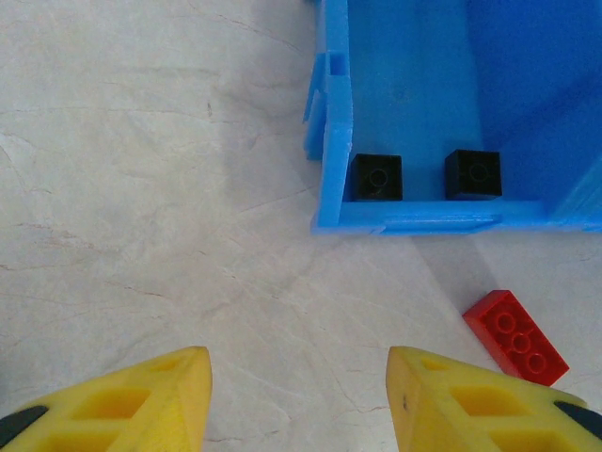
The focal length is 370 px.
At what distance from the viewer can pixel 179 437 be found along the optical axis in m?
0.070

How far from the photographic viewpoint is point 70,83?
273mm

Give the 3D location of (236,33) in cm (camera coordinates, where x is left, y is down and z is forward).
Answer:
(4.7, -15.3, 29.0)

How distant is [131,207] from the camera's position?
0.855ft

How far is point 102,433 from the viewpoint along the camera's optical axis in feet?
0.188

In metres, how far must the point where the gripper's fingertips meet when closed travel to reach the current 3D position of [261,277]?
0.168

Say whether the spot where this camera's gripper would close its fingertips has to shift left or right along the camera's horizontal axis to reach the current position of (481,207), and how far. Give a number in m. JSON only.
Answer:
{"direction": "right", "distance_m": 0.112}

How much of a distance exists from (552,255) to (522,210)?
0.275 ft

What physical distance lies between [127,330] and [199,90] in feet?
0.591

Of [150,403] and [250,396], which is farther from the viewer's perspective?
[250,396]

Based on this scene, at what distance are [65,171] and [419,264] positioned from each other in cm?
26.3

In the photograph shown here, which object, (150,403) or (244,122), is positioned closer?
(150,403)

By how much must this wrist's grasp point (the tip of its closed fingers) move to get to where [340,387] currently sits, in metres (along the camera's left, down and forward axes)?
(-0.030, 0.074, 0.158)

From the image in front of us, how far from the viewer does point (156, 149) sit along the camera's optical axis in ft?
0.883

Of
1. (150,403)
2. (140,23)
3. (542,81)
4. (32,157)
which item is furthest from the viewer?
(140,23)

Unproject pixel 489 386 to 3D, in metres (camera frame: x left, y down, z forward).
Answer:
(-0.037, 0.030, 0.070)

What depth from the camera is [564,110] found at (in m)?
0.217

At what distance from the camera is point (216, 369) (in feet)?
0.810

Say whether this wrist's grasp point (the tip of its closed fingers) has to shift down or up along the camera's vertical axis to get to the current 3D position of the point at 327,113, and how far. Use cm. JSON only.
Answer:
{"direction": "up", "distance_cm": 8.5}

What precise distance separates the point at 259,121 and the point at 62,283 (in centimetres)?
17.9

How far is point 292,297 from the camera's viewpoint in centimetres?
25.9

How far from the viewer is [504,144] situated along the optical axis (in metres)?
0.269

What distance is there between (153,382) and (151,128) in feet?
0.783

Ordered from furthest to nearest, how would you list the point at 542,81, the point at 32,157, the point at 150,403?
the point at 32,157 → the point at 542,81 → the point at 150,403

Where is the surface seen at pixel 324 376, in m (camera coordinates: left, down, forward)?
(-0.020, 0.101, 0.251)

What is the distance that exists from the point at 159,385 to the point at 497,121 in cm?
29.6
